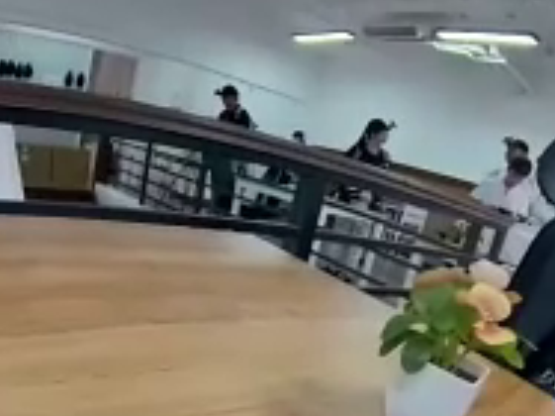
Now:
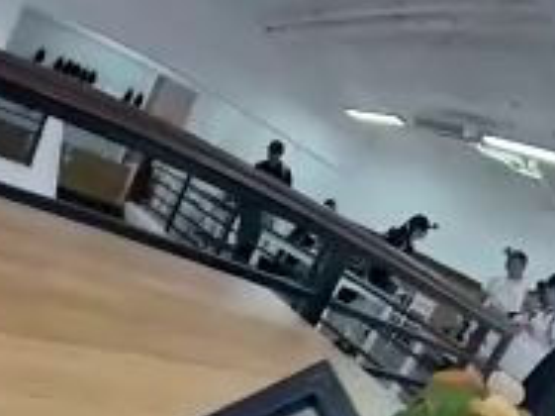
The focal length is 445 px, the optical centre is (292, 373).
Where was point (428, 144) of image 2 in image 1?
[383, 52]
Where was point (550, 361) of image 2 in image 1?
[539, 241]
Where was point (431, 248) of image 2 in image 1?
[405, 153]
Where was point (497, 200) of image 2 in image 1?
[463, 93]
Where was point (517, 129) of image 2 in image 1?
[470, 18]
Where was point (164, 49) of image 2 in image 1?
[93, 22]
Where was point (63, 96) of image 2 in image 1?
[6, 100]
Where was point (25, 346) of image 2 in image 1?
[32, 342]
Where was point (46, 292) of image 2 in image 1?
[39, 289]
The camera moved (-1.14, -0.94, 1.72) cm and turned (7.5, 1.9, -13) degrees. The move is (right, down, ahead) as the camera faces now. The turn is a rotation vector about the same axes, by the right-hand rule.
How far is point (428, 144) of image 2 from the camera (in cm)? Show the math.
In image 1: (383, 52)
Lens distortion: too large to triangulate
Estimated depth ≈ 551.0 cm
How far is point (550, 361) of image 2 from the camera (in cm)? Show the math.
In image 1: (539, 241)
Lens distortion: too large to triangulate
Estimated depth ≈ 62.1 cm
